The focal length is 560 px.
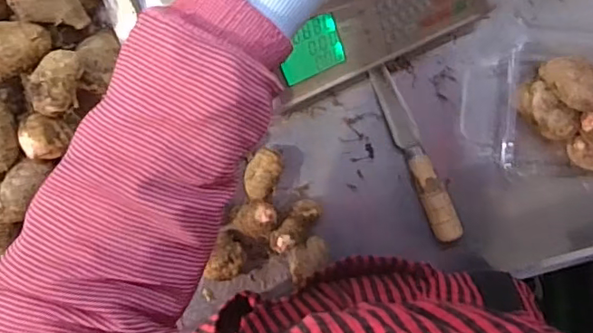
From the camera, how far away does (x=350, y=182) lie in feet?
1.810

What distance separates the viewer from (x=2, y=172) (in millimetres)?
475

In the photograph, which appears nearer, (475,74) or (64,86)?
(64,86)

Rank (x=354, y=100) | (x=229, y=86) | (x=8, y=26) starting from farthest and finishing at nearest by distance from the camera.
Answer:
(x=354, y=100) > (x=8, y=26) > (x=229, y=86)

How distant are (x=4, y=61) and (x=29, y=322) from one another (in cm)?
25.6

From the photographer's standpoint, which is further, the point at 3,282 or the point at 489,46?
the point at 489,46

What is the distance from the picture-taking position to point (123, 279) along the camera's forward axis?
284 mm

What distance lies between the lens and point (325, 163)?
1.800 feet

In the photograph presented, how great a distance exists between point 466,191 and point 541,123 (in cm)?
9.4

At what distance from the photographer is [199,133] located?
0.284m

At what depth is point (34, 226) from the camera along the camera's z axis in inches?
11.61

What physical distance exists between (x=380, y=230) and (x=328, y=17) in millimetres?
214

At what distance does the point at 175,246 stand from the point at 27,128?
0.788 feet

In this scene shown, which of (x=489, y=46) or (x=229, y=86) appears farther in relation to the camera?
(x=489, y=46)

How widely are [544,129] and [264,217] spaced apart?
0.898 ft

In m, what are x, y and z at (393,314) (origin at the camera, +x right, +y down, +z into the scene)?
(0.054, 0.082, 0.308)

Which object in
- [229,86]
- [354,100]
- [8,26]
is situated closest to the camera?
[229,86]

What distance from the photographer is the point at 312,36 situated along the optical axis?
0.482m

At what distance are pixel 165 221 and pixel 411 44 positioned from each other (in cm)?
32.1

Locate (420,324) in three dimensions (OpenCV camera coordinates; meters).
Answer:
(0.065, 0.083, 0.291)

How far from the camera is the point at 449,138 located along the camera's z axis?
0.545 meters

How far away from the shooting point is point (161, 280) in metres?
0.299

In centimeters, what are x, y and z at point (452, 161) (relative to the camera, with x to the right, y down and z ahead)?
(15.3, -0.5, 54.5)
